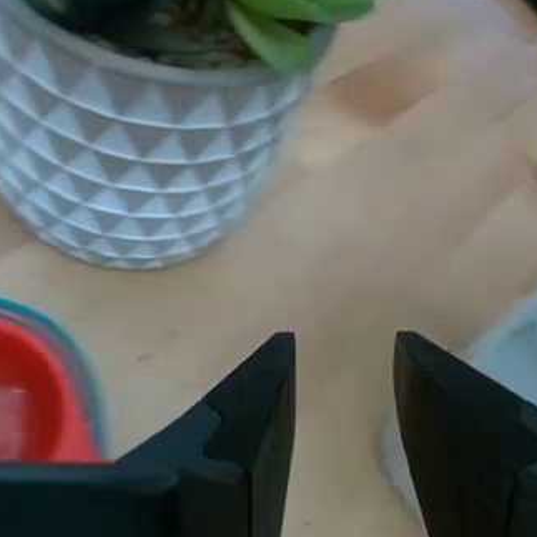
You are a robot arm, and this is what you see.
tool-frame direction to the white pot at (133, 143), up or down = up
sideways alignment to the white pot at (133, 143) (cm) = 6 to the left
